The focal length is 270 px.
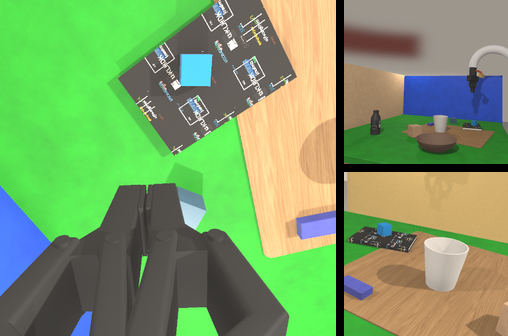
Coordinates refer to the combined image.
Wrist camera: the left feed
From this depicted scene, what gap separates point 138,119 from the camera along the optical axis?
13.82 inches

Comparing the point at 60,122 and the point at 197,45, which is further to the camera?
the point at 60,122

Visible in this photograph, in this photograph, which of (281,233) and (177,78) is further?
(281,233)

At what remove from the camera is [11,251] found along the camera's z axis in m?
0.352

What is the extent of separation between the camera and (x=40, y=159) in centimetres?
37.1

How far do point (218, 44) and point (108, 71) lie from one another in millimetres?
130

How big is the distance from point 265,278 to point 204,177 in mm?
221

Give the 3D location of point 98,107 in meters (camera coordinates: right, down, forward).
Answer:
(-0.088, -0.076, 0.344)

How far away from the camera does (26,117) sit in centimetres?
34.7

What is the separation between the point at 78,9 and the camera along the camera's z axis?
0.300 m

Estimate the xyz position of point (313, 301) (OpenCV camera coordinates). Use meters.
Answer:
(0.256, 0.237, 0.488)

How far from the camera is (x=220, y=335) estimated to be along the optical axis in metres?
0.077

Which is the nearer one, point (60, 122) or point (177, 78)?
point (177, 78)

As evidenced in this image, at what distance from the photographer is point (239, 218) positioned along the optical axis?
41.4 cm

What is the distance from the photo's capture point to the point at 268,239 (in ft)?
1.402

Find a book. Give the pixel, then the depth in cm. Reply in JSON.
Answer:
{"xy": [234, 75], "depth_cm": 31.7}

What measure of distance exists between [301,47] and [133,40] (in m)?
0.193

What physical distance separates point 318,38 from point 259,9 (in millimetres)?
81

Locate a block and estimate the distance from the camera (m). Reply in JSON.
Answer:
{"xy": [195, 69], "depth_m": 0.284}
